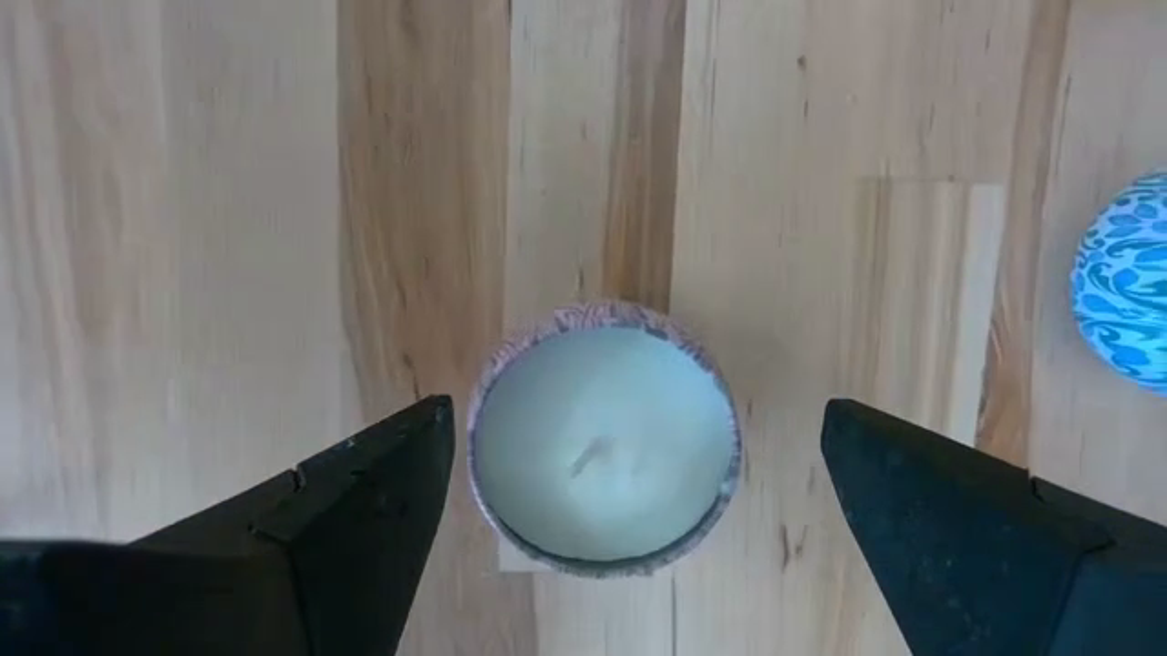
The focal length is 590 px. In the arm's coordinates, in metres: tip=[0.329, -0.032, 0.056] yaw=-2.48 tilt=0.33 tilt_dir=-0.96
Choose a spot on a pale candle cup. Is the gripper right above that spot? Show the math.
Pale candle cup: pixel (606, 434)
Where the gripper would land: (631, 416)
Error right in the image ~ -0.005 m
Error up in the image ~ -0.005 m
Image right, in the arm's axes = (cos(yaw), sin(yaw)) = (cos(-2.48), sin(-2.48)) = (-0.789, -0.614)
Image up, in the arm's axes = (-sin(yaw), cos(yaw)) = (0.614, -0.789)
Move = error right * image right + error up * image up = -0.005 * (-0.789, -0.614) + (-0.005) * (0.614, -0.789) = (0.001, 0.007) m
Goal = tip + move = (0.329, -0.032) + (0.001, 0.007) = (0.330, -0.025) m
Length of the move = sqrt(0.001**2 + 0.007**2) = 0.007 m
Lined up (within 0.02 m)? 0.007 < 0.02, so yes
